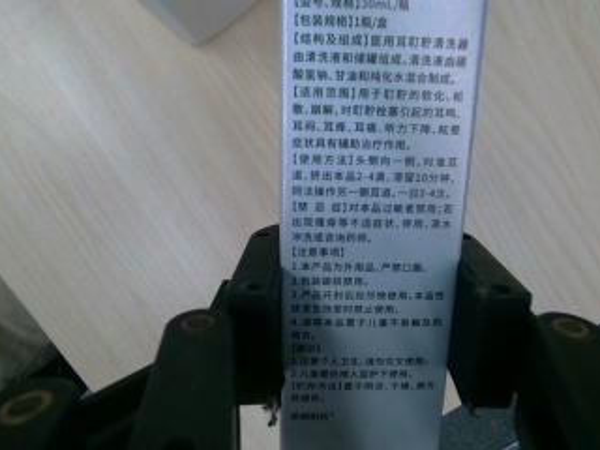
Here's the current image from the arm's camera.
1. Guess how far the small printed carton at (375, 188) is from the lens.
around 3.1 inches
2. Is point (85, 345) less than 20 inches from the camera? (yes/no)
yes
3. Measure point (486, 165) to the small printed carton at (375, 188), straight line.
around 9.2 inches
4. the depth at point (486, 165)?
around 11.0 inches
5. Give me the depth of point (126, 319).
around 11.4 inches
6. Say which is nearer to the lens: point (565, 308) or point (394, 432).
point (394, 432)
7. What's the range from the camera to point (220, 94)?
around 10.5 inches
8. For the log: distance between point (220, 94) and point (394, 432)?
around 9.1 inches
